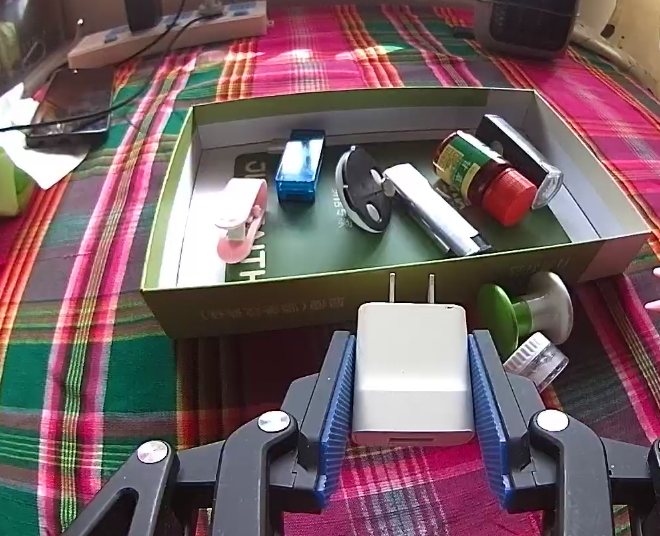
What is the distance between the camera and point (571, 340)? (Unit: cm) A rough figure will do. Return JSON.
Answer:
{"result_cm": 17}
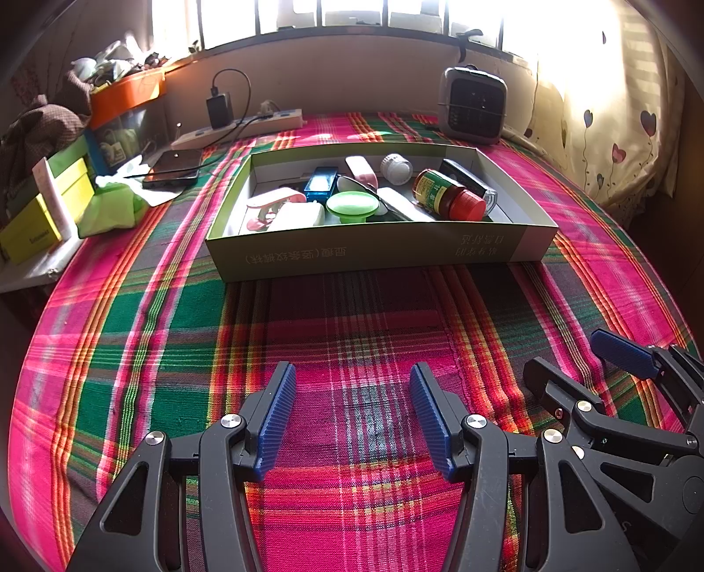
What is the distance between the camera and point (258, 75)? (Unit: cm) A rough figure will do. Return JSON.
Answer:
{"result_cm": 42}
